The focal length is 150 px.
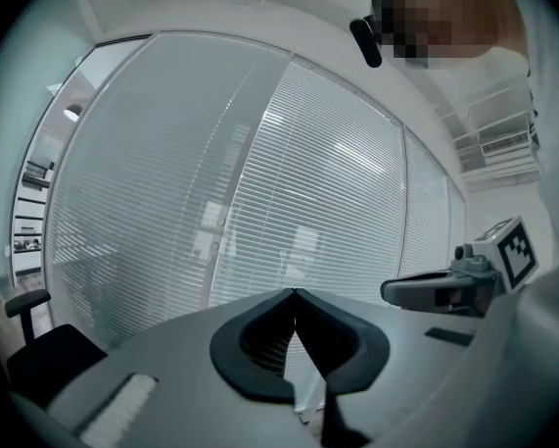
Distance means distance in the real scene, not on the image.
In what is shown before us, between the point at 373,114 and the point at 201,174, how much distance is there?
4.063 feet

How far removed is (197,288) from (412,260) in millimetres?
1339

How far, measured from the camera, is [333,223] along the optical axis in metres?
0.686

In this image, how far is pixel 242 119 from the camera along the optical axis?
1.963 feet

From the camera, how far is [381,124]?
839 millimetres

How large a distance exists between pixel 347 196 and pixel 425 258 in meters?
0.983

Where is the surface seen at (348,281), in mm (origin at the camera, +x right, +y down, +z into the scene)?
(351, 305, 694)

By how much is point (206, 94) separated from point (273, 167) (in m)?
0.526

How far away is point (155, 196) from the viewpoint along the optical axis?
19.70 inches

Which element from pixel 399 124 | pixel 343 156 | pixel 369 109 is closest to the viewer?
pixel 343 156

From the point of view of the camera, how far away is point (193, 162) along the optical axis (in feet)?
1.784

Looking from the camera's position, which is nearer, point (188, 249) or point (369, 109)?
point (188, 249)

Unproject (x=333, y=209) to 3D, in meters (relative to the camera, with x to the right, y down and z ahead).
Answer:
(0.263, -0.071, 0.690)

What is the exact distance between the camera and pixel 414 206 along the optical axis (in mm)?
862

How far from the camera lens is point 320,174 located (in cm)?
68.2

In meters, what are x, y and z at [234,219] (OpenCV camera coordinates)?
(-0.181, -0.019, 0.582)

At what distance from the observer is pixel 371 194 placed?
75.8 cm

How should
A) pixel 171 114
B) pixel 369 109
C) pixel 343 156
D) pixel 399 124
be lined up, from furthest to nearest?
1. pixel 399 124
2. pixel 369 109
3. pixel 343 156
4. pixel 171 114

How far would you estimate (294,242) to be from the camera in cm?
63.7

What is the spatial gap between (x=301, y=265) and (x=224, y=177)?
0.495 metres

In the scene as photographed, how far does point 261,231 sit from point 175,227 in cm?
34.5

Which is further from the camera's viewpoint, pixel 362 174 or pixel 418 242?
pixel 418 242

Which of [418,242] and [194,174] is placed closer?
[194,174]
